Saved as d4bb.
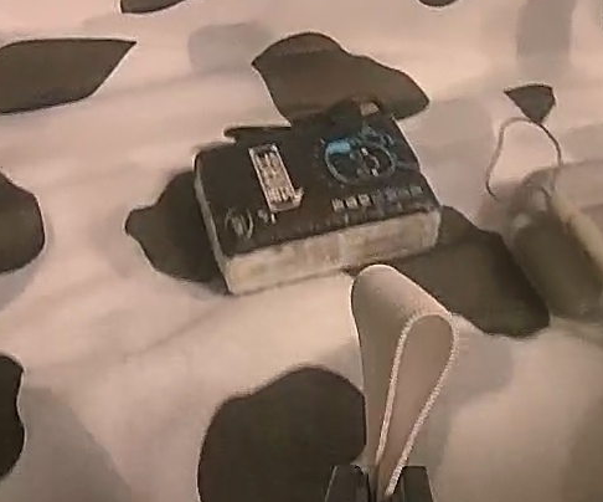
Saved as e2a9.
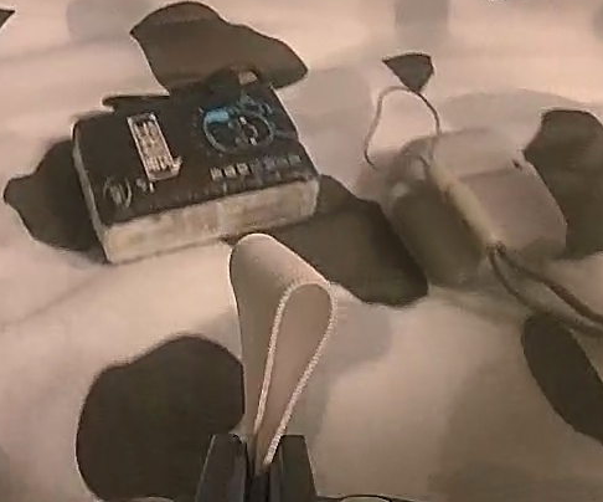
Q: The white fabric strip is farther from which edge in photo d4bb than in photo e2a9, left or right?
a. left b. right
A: a
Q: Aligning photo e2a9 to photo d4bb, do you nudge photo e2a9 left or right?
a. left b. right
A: b
